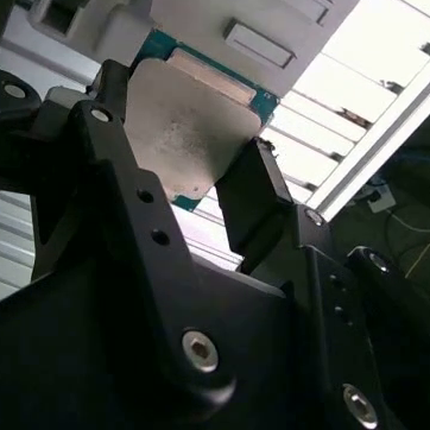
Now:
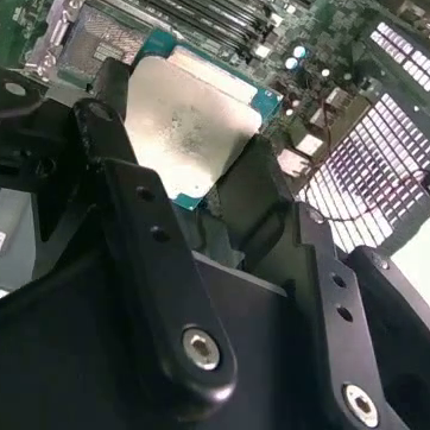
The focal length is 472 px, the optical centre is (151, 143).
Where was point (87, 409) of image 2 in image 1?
on the gripper
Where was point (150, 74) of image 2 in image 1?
moved
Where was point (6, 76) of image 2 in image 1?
on the gripper
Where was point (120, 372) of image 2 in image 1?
on the gripper
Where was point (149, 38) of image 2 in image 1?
moved
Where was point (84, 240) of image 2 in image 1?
on the gripper
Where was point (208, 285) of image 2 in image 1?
on the gripper
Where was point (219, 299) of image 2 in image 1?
on the gripper
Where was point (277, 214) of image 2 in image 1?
on the gripper
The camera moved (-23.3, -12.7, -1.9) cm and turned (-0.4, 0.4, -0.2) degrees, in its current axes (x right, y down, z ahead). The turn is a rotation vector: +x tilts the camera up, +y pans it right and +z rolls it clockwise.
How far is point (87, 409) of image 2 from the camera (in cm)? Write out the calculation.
Match in image 1: it moves with the camera, so can't triangulate
Depth by eye ≈ 5.7 cm
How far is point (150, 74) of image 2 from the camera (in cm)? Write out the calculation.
Match in image 1: it moved, so can't triangulate
Depth by eye ≈ 13.5 cm
